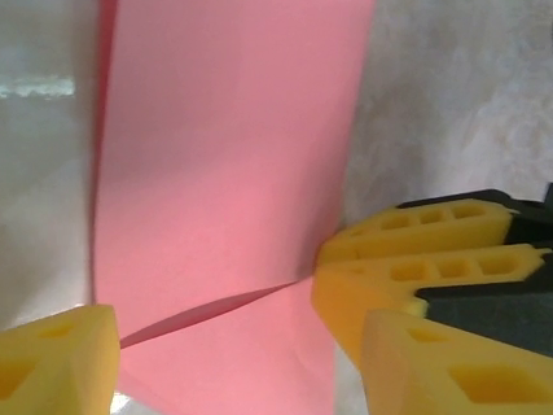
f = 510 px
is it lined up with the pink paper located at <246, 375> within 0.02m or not No.
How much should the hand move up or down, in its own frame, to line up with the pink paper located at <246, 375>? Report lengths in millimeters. Down 59mm.
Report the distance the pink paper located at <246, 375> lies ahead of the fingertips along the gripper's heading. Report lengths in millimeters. 39mm.
